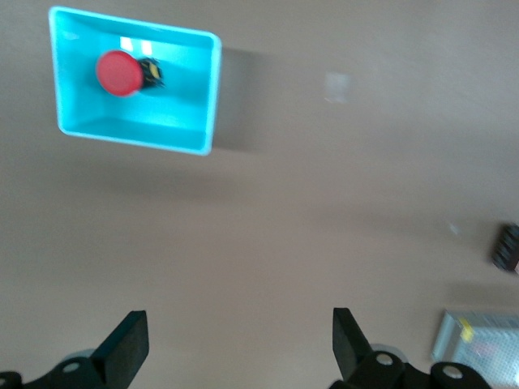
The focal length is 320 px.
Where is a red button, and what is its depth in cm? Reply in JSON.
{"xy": [119, 72], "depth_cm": 27.2}
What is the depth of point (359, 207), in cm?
40.4
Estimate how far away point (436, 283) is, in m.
0.446
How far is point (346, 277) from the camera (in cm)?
44.1
